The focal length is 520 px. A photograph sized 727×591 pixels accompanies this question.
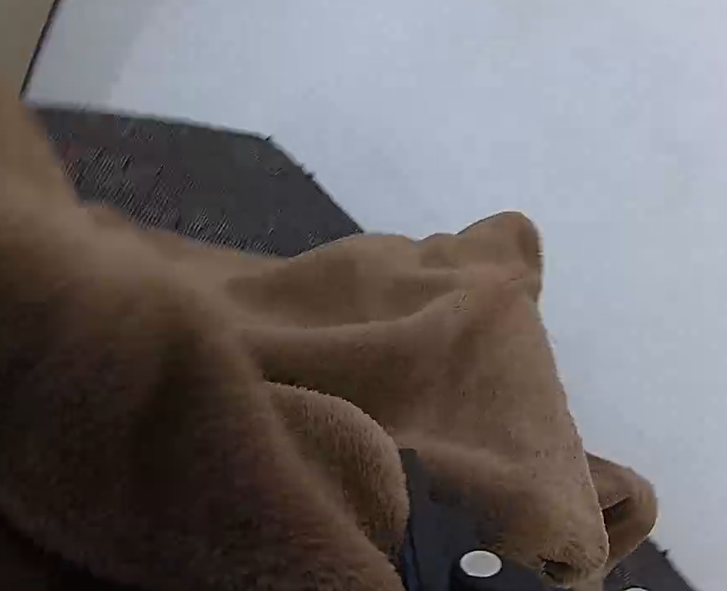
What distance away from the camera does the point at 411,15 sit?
1.584ft

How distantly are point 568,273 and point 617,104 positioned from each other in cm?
16.4

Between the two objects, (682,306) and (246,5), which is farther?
(246,5)

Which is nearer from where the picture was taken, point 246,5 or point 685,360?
point 685,360

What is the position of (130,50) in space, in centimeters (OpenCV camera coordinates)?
(-36.9, -39.7, 69.8)

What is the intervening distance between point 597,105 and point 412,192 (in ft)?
0.68

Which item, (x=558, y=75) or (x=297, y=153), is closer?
(x=558, y=75)

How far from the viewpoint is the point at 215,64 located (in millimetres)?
621

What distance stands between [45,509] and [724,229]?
486 millimetres

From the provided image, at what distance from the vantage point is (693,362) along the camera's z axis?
397 millimetres

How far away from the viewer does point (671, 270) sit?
1.310ft

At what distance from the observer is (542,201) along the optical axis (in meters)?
0.45

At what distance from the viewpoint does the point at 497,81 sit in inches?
17.88

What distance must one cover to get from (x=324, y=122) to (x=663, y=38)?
37.0cm

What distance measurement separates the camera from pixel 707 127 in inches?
14.38

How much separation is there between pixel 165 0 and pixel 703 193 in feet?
2.46

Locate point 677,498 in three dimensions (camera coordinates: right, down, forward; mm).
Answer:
(312, 195, 411)

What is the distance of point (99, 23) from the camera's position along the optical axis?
0.73 m

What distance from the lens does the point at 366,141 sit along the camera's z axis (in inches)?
21.03

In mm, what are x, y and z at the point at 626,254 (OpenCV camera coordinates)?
(236, -39, 419)

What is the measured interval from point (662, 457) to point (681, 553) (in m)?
0.12
